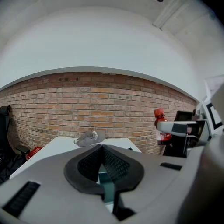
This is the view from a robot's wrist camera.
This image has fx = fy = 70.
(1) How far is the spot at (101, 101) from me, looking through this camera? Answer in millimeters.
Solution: 646 mm
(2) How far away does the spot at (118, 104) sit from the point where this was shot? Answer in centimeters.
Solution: 68.5 cm
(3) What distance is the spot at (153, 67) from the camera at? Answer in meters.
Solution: 0.597 m
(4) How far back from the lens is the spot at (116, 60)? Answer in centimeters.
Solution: 50.7 cm
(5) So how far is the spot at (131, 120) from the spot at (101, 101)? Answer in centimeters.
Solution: 38.2 cm
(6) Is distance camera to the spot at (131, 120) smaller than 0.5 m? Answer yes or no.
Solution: no
